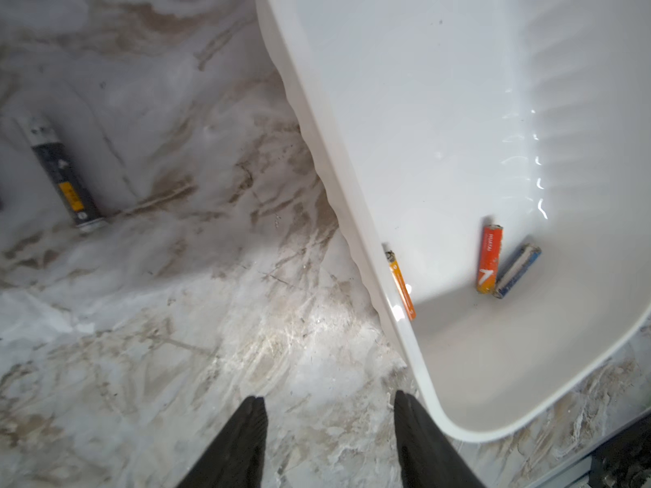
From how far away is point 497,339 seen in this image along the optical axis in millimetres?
179

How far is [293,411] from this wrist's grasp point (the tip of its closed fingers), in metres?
0.09

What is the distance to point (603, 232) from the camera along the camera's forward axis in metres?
0.15

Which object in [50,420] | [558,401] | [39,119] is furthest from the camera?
[558,401]

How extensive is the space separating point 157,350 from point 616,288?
0.25 metres

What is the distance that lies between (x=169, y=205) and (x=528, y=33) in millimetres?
204

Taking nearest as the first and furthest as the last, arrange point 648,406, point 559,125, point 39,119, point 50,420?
point 39,119, point 50,420, point 559,125, point 648,406

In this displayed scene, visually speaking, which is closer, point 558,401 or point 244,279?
point 244,279

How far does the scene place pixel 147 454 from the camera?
148 millimetres

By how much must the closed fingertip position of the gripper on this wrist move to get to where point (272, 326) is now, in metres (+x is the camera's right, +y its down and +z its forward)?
(-0.032, -0.010, 0.061)

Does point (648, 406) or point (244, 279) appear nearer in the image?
point (244, 279)

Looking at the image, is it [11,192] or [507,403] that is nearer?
[11,192]

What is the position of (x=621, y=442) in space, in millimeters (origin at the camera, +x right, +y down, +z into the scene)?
(338, 212, 296)

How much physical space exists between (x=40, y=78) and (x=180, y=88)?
4.7 centimetres

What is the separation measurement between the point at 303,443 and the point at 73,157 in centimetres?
19.0

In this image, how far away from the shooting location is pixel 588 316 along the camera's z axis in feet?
0.52

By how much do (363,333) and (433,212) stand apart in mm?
83

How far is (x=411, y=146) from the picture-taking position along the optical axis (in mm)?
154

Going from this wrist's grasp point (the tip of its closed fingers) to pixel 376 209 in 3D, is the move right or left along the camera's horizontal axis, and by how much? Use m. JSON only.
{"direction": "right", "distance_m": 0.027}

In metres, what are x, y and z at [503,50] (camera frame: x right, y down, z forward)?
(0.102, -0.103, 0.157)

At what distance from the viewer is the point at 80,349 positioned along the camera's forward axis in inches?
5.10

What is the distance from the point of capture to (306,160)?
0.465 feet

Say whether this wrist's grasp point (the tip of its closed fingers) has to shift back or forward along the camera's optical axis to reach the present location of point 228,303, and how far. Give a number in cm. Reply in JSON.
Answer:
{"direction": "forward", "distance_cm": 5.2}

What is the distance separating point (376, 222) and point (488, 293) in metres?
0.10

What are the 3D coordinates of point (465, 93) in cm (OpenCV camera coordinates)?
(8.0, -8.0, 15.8)

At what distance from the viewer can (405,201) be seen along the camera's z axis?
160mm

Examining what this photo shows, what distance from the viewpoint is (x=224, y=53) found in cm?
12.4
